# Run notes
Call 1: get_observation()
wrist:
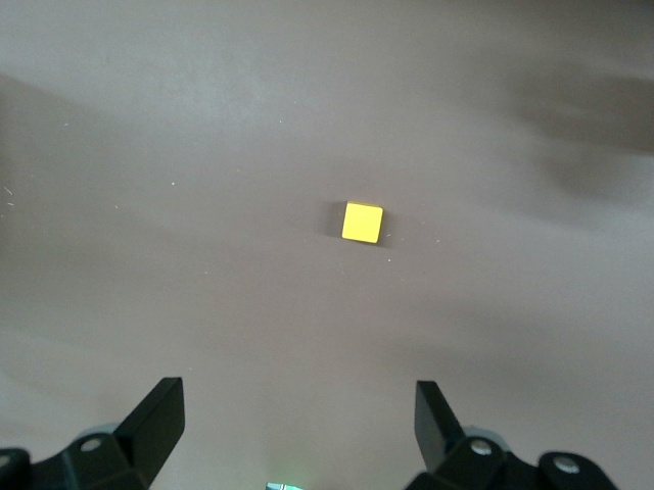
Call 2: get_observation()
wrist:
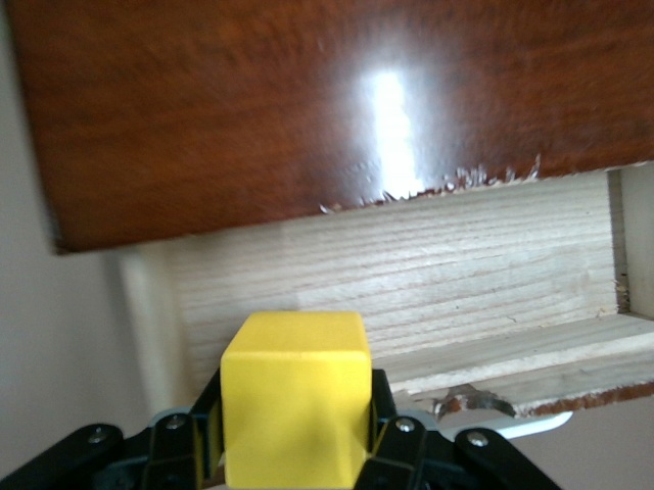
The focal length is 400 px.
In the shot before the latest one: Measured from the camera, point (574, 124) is 549 millimeters away.
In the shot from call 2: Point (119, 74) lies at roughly 156 millimeters from the camera.
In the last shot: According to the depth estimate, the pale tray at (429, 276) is 265 millimeters from the camera.
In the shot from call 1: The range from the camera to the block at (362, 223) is 571 millimeters.
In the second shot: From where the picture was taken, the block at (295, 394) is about 132 millimeters away.
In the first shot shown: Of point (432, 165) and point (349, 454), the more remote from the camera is point (349, 454).
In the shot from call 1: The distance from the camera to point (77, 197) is 627 millimeters.
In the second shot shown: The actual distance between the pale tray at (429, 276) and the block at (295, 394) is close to 157 millimeters.
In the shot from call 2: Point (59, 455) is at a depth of 100 millimeters.
